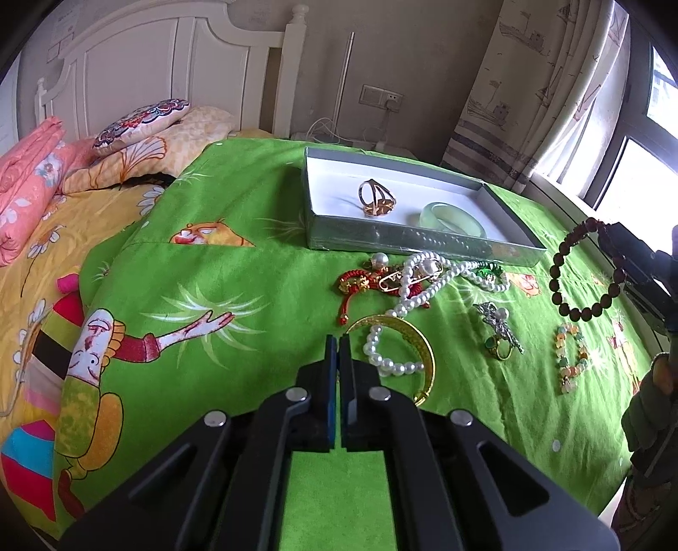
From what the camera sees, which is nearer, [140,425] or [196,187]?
[140,425]

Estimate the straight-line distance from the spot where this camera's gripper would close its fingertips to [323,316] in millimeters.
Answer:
37

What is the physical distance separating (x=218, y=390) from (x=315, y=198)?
0.20 meters

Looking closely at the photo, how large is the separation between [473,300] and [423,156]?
1.07 meters

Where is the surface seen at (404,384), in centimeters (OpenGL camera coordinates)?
(3.9, -6.1, -14.1)

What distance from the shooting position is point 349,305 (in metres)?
0.17

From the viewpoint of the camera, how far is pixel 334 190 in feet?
0.92

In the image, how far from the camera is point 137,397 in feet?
0.33

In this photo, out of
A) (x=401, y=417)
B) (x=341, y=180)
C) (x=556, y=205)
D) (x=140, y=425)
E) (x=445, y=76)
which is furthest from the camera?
(x=445, y=76)

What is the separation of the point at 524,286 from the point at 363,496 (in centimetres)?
25.8

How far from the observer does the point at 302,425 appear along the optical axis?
0.07 m

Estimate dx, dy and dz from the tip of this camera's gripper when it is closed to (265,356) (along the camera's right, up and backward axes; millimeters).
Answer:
(-40, -9, -7)

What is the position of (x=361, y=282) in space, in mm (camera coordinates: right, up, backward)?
(16, -3, -177)

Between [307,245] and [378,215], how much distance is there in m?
0.09

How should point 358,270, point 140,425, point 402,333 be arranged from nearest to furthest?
point 140,425, point 402,333, point 358,270

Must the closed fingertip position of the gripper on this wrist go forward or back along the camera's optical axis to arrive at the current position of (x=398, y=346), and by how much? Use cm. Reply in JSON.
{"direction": "forward", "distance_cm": 2.7}

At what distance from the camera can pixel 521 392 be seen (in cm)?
14.3

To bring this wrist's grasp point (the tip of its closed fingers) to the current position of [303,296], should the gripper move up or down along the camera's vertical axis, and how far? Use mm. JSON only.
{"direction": "up", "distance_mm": 23}

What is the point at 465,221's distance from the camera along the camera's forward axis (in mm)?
270

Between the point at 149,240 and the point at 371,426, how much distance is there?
0.22m

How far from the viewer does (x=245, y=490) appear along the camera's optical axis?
0.130 feet

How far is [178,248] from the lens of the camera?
17.9 centimetres

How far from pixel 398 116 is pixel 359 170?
2.764ft

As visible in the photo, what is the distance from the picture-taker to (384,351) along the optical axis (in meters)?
0.15

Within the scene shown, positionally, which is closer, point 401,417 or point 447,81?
point 401,417

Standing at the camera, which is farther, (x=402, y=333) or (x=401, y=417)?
(x=402, y=333)

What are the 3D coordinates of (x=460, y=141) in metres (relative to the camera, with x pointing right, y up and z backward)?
(0.431, 0.482, -0.753)
